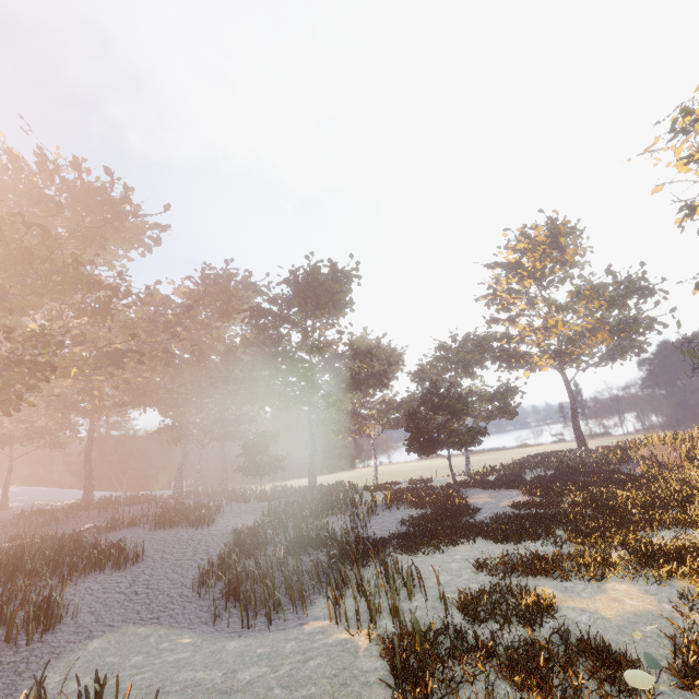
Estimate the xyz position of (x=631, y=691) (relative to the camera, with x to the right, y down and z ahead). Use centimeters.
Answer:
(517, 627, 640)

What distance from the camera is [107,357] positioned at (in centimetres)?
3284

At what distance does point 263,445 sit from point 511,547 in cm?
3234

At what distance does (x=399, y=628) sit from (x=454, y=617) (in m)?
1.83

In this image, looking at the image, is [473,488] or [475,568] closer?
[475,568]

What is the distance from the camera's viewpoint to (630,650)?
7.77 metres

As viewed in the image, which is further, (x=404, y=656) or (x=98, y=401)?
(x=98, y=401)

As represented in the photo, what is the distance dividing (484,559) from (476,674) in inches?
237

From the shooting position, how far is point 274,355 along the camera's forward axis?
32.3 meters

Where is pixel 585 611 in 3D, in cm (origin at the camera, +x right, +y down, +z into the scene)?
(643, 711, 950)

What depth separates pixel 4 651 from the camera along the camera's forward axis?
1126 centimetres

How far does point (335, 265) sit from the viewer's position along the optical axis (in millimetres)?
41625

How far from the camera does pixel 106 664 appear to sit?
10500 mm

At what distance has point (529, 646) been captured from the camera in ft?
25.9

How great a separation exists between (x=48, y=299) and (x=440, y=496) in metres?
32.6

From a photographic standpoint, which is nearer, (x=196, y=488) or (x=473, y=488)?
(x=473, y=488)

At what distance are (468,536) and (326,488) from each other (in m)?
23.4

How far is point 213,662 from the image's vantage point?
980 cm

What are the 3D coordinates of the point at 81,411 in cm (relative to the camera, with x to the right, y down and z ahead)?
(-3632, 836, 4734)

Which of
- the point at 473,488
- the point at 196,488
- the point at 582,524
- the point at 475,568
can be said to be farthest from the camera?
the point at 196,488

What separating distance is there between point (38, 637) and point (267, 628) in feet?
26.4

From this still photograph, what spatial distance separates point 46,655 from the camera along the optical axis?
11.0m

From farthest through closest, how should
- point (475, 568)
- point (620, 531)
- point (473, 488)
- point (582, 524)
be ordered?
point (473, 488)
point (582, 524)
point (620, 531)
point (475, 568)
